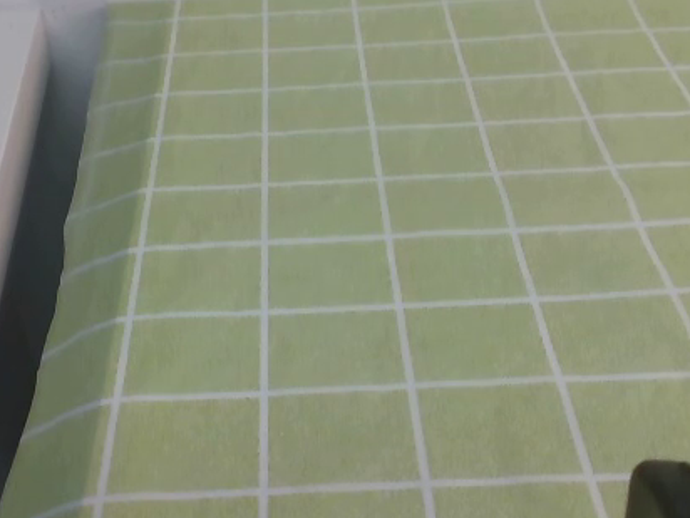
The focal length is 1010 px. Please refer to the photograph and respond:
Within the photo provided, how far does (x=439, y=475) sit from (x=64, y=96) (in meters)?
0.403

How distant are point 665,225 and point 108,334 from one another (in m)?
0.222

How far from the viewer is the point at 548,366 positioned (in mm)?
348

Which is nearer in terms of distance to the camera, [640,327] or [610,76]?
[640,327]

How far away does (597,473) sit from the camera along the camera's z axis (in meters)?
0.311

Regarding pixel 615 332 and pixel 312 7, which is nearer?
pixel 615 332

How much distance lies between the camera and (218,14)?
0.568 m

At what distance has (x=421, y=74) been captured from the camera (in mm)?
512

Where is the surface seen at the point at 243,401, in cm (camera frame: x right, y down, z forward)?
(-3.4, 4.8, 33.5)

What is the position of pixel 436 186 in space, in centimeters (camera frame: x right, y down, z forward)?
(3.9, -3.1, 43.5)

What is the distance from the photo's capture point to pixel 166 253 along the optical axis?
1.310ft

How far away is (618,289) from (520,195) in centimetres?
6.8

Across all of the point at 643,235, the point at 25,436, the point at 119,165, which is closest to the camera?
the point at 25,436

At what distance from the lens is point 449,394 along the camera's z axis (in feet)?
1.107

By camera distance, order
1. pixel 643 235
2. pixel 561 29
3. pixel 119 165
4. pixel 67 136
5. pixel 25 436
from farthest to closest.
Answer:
1. pixel 67 136
2. pixel 561 29
3. pixel 119 165
4. pixel 643 235
5. pixel 25 436

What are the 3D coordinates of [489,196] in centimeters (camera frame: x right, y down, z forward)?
(6.1, -2.6, 42.7)

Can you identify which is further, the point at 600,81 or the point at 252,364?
the point at 600,81

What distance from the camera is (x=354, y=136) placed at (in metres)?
0.467

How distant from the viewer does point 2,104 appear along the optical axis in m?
0.499

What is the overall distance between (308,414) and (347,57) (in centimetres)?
25.2

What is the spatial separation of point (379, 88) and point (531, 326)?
18.3cm

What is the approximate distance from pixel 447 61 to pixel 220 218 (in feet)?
0.559

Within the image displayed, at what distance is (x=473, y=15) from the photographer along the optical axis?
56.1 cm
